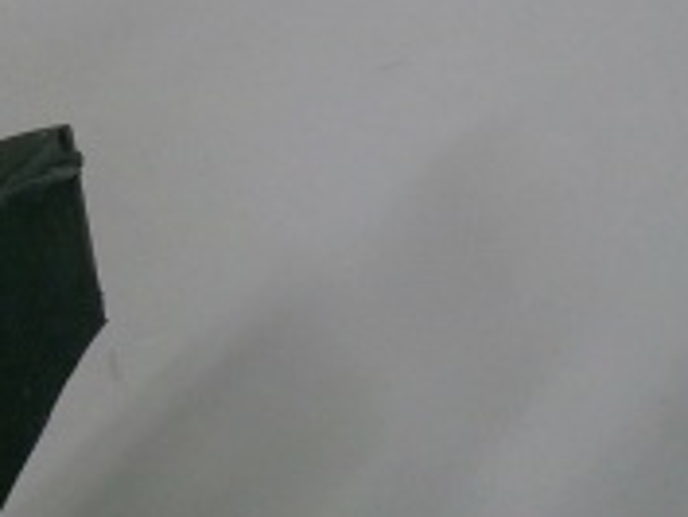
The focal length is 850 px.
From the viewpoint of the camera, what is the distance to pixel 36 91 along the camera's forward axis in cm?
15.3

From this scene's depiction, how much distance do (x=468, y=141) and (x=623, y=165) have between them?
3.3cm

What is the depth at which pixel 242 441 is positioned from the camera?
133mm

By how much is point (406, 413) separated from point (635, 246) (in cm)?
5.8

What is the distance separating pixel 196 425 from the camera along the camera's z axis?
133 mm

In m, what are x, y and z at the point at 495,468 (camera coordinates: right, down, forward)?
(0.025, 0.035, 0.138)

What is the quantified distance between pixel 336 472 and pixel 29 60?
3.64 inches

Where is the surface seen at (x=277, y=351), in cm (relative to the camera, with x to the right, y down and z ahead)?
(-1.1, 1.5, 14.0)

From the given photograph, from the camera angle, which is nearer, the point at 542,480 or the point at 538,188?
the point at 542,480

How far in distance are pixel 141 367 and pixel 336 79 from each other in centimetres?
6.8

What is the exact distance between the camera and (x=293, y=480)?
0.433 ft

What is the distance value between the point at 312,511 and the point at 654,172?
97 millimetres

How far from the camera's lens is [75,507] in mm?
125

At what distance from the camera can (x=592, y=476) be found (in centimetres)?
14.0

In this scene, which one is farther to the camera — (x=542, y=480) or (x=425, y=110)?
(x=425, y=110)

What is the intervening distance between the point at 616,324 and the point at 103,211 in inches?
3.69

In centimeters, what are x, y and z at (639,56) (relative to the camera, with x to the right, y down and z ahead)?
(6.5, -4.4, 18.2)

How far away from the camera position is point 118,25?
162 mm

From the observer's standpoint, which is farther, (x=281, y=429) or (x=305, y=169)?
(x=305, y=169)

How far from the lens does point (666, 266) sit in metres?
0.16

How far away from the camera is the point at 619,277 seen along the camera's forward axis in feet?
0.52
